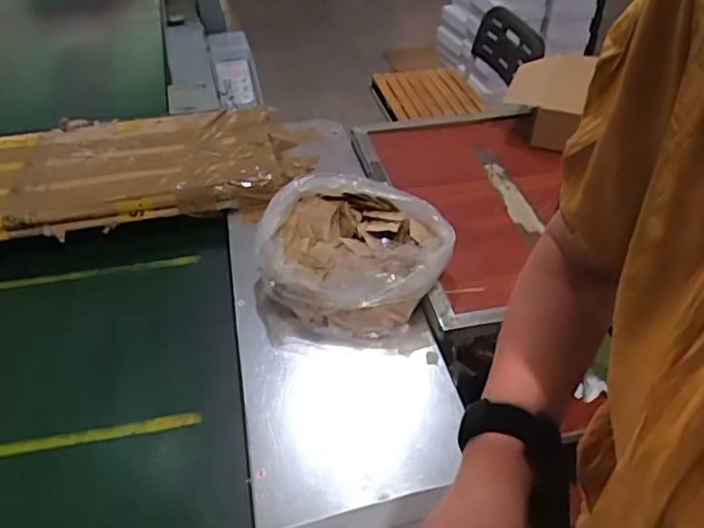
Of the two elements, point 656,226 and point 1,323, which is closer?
point 656,226

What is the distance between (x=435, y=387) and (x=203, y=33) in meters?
1.359

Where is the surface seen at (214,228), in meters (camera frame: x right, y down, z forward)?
(-0.254, -0.066, 1.139)

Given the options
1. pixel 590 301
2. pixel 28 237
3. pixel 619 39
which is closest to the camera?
pixel 619 39

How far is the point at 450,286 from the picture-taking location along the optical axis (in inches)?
36.66

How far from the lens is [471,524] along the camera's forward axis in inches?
12.85

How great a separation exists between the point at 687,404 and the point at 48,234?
106.1 centimetres

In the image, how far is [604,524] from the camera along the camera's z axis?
30.2 cm

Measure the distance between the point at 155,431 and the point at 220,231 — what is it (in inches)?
17.11

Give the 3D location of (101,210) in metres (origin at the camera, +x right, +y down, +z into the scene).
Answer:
(-0.434, -0.093, 1.070)

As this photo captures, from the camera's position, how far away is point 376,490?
0.686 metres

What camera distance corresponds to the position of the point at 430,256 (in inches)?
34.80

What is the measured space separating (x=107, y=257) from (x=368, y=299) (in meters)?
0.505

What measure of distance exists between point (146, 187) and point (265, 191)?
0.211 m

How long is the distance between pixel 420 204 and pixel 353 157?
0.393m

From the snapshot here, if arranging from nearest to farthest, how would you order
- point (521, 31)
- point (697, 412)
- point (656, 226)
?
point (697, 412) < point (656, 226) < point (521, 31)

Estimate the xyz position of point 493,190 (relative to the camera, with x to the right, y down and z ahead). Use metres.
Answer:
(0.259, -0.135, 1.130)

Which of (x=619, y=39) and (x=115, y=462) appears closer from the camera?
(x=619, y=39)

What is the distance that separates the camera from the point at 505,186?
1.146 metres

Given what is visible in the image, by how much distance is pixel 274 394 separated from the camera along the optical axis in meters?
0.833

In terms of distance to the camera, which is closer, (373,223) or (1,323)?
(373,223)

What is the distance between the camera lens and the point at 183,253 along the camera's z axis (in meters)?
1.091

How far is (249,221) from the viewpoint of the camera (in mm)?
1071
